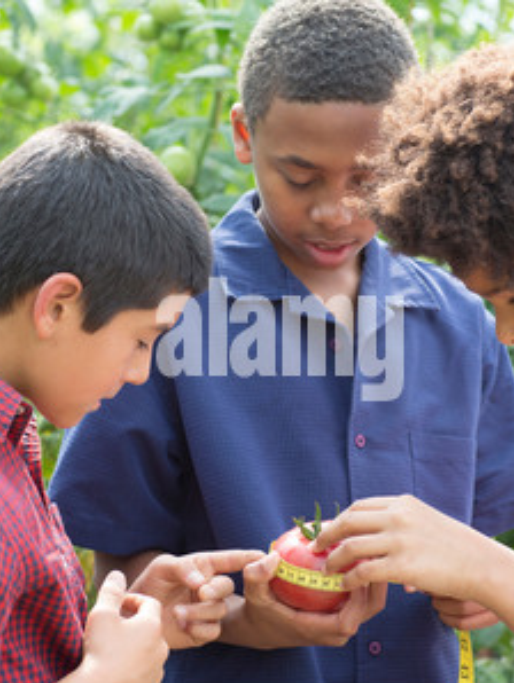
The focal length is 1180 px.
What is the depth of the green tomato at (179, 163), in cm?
287.9
